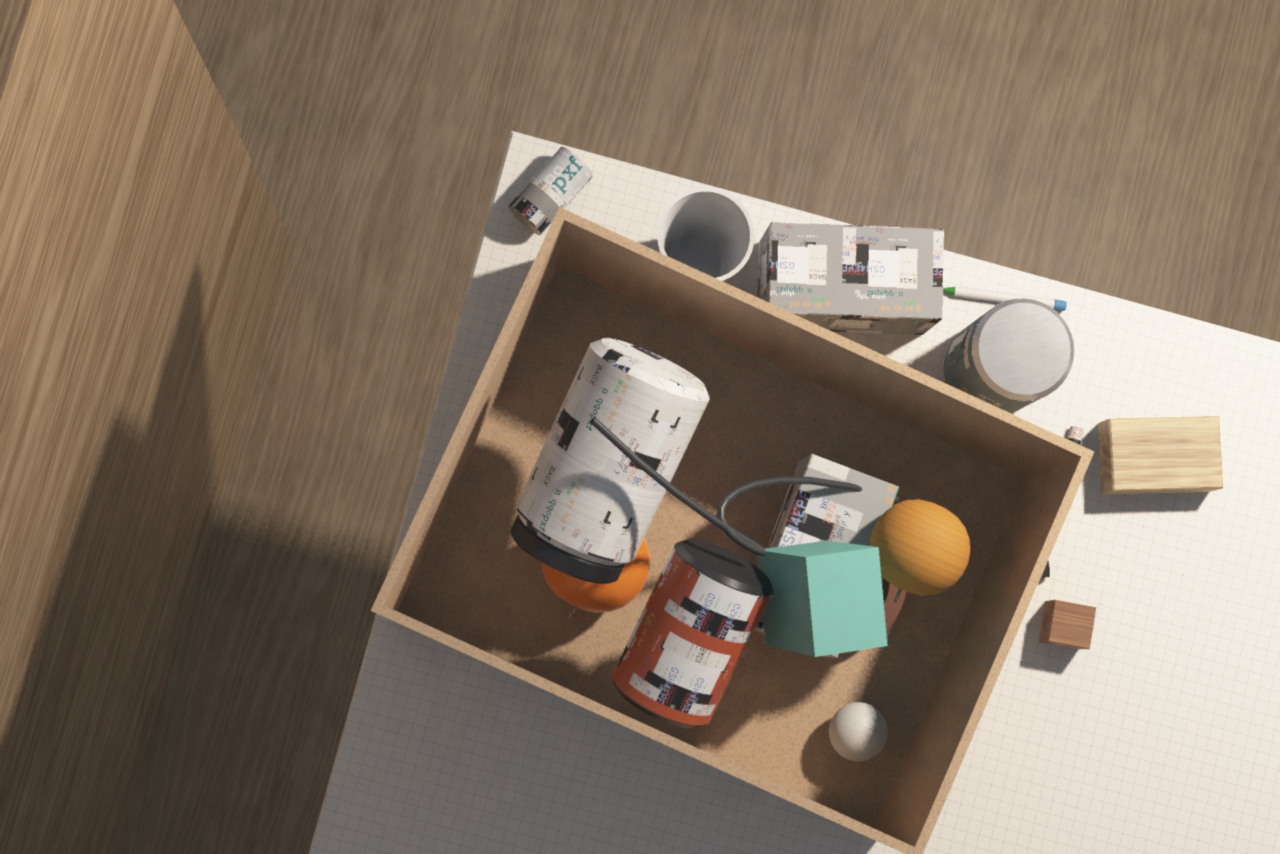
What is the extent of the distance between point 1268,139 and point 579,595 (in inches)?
53.85

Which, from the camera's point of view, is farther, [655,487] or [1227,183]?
[1227,183]

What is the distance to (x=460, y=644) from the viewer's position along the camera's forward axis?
4.772 ft

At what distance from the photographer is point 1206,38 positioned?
8.522 feet

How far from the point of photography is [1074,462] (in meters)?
1.508

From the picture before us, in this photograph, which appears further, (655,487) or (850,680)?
(850,680)

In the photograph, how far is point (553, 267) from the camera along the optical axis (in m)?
1.613

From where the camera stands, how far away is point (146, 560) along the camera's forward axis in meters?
2.113

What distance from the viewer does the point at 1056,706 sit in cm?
164.5

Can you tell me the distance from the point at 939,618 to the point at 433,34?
117.2 cm

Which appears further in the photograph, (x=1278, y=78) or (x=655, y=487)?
(x=1278, y=78)

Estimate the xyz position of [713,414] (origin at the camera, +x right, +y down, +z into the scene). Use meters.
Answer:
(0.055, -0.009, 1.651)

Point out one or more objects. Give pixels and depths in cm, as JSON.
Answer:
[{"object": "battery", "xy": [550, 190], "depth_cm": 163.2}, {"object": "can", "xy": [1011, 354], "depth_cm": 156.1}]

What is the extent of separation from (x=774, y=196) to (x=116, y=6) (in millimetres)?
1211

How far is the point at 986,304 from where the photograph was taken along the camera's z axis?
1.676 meters

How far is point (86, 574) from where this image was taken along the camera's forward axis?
1845 mm

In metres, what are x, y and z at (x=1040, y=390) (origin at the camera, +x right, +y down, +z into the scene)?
(0.284, -0.026, 1.559)

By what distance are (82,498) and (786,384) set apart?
56.8 centimetres
